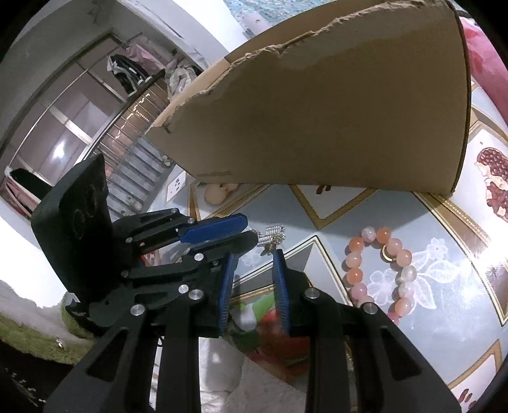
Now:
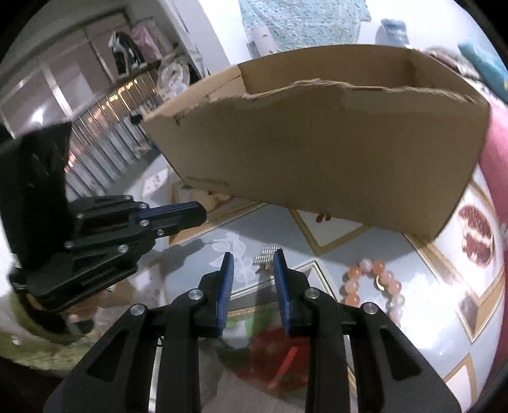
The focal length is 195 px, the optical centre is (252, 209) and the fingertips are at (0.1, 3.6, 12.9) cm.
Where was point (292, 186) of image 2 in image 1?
[283, 163]
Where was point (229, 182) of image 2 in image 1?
[231, 171]
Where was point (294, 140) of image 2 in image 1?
[261, 118]
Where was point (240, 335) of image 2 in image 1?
[249, 319]
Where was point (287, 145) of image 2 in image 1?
[258, 124]
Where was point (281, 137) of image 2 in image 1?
[249, 118]
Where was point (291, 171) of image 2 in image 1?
[274, 147]
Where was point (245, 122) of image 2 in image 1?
[214, 114]
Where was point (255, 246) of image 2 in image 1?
[260, 228]
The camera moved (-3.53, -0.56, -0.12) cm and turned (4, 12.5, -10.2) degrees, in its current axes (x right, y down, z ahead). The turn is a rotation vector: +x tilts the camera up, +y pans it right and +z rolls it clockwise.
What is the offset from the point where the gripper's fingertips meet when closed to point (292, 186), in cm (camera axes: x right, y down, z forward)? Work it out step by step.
Match in image 1: (283, 163)
Lens distortion: small
Corrected for the turn = (283, 163) rotated by (-4, -12.5, 10.2) degrees = (247, 180)
Parallax in x = 247 − 292 = -45 px
Pixels from centre = 247 − 252 = -5 px
Depth = (focal length × move right − pixels from centre × move ahead) ÷ parallax = (195 × (-3.53) − (-5) × (-0.12)) ÷ (-45) = (-688.35 − 0.6) ÷ (-45) = -688.95 ÷ (-45) = 15.3 cm
Right of the camera ≈ 3.3 cm
Down from the camera ≈ -1.8 cm
From the fingertips = (right, down, depth) − fingertips = (3.3, -1.8, 15.3) − (0.1, 3.6, 12.9) = (3.2, -5.4, 2.4) cm
Between the fingers? no
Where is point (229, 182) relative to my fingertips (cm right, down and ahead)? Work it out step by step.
Match in image 1: (231, 171)
Lens distortion: small
Corrected for the turn = (231, 171) rotated by (-4, -12.5, 10.2) degrees = (193, 176)
Parallax in x = 193 − 229 = -36 px
Pixels from centre = 193 − 252 = -59 px
Depth = (focal length × move right − pixels from centre × move ahead) ÷ parallax = (195 × (-3.53) − (-59) × (-0.12)) ÷ (-36) = (-688.35 − 7.08) ÷ (-36) = -695.43 ÷ (-36) = 19.3 cm
Right of the camera = (x − centre x) × depth ÷ focal length = (229 − 252) × 19.3 ÷ 195 = -2.3 cm
Down from the camera = (y − centre y) × depth ÷ focal length = (182 − 209) × 19.3 ÷ 195 = -2.7 cm
From the fingertips = (right, down, depth) − fingertips = (-2.3, -2.7, 19.3) − (0.1, 3.6, 12.9) = (-2.4, -6.3, 6.4) cm
Between the fingers? no
